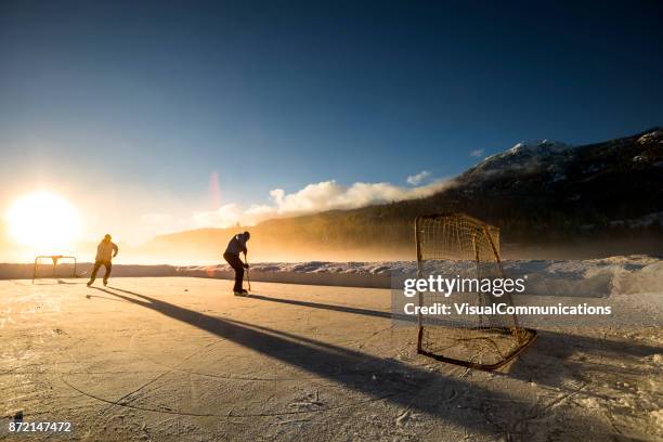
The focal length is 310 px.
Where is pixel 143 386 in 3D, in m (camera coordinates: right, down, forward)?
(-1.82, 1.60, 3.01)

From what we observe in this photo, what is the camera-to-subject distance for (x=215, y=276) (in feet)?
68.2

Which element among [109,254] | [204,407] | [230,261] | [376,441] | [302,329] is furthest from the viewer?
[109,254]

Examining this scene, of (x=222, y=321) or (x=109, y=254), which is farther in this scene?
(x=109, y=254)

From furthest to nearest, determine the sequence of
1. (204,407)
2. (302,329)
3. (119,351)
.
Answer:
(302,329) → (119,351) → (204,407)

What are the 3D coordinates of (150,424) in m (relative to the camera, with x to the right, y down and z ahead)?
(-1.36, 1.52, 2.32)

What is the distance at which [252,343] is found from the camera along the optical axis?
4.58 meters

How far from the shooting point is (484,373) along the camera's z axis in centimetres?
338

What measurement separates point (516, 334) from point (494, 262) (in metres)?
2.25

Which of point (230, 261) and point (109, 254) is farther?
point (109, 254)

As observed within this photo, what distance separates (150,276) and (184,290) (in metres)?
12.6

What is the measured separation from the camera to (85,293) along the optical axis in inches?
427

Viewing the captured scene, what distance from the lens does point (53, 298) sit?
9258 millimetres

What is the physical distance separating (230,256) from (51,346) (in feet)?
20.3

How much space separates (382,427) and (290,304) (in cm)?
635

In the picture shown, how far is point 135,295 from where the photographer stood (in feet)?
34.4

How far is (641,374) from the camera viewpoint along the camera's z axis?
320 centimetres

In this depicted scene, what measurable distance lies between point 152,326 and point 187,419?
12.9 ft

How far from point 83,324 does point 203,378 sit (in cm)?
408

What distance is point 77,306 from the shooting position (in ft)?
25.7

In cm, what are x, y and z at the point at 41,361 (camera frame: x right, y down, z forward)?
(-343, 166, 368)

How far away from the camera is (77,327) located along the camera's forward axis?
5445 millimetres

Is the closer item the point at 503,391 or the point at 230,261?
the point at 503,391
